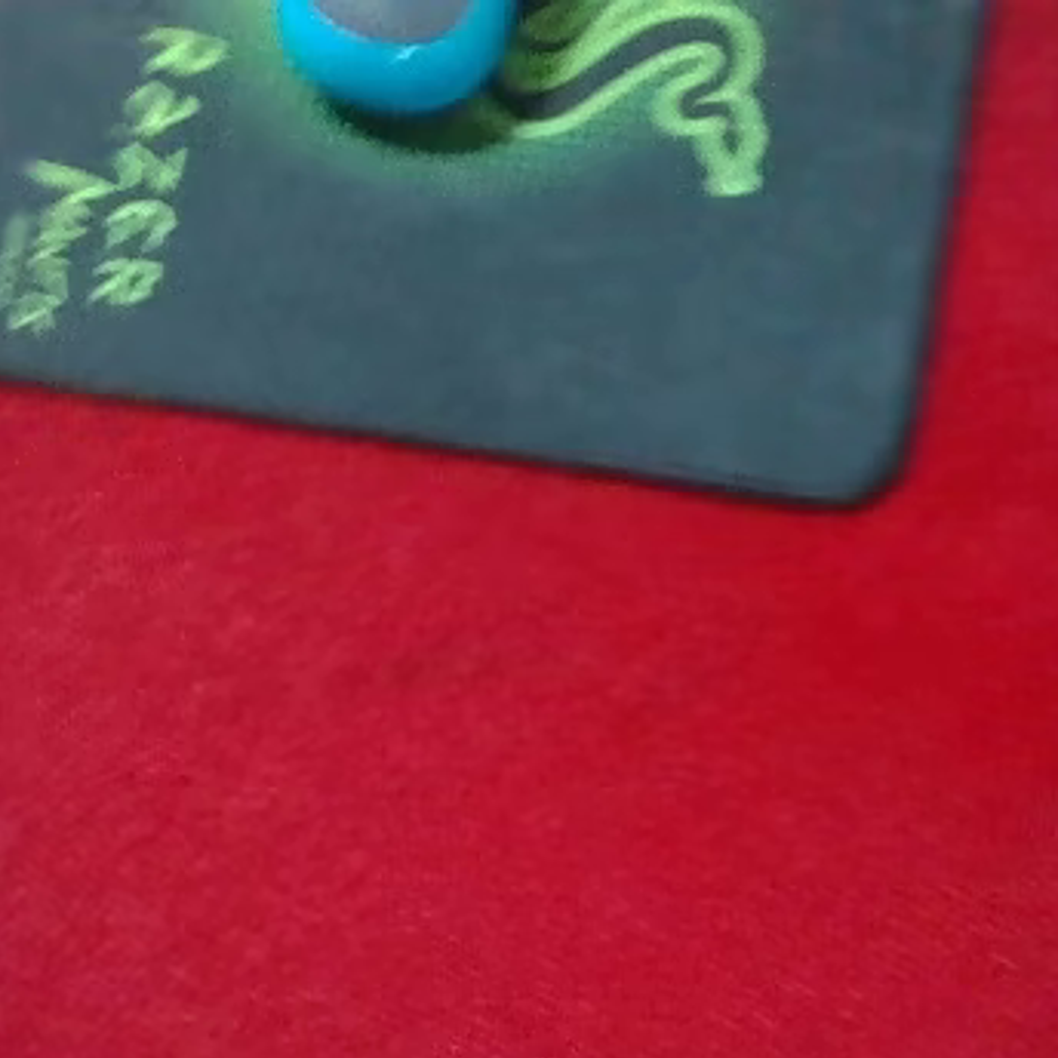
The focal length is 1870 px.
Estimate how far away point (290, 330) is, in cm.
43.7
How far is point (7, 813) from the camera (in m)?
0.415
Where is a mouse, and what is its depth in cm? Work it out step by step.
Pixel: (404, 59)
Opposite edges: (290, 58), (499, 58)
Size in the image = 499 - 290 = 209 px
Physical size ~ 4.8 cm
Distance = focal length * physical size / size in the image = 1870 * 4.8 / 209 = 42.9 cm
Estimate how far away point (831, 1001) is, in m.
0.392
